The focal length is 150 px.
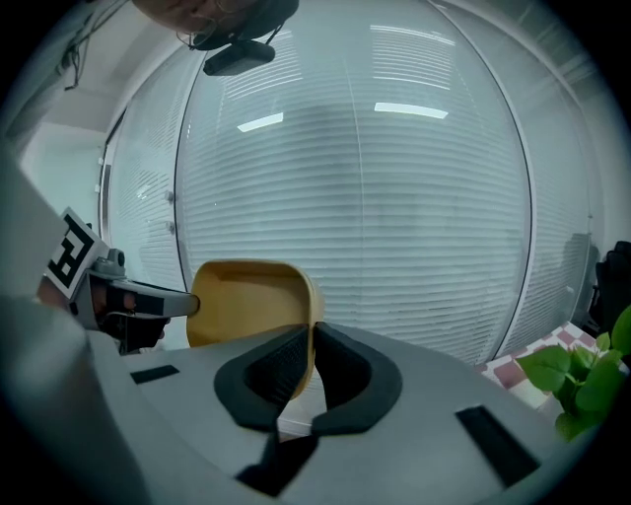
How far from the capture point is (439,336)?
44.1cm

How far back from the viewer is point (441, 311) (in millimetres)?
429

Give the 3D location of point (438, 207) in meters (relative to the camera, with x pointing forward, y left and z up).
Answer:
(0.379, -0.392, 0.129)

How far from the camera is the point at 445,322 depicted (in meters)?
0.429

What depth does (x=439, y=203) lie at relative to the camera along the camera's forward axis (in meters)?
0.376

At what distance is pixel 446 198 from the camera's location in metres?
0.368

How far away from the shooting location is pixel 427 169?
1.194ft

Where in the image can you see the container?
(245,302)

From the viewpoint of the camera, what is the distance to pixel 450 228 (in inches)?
14.99

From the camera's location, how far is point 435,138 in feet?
1.096
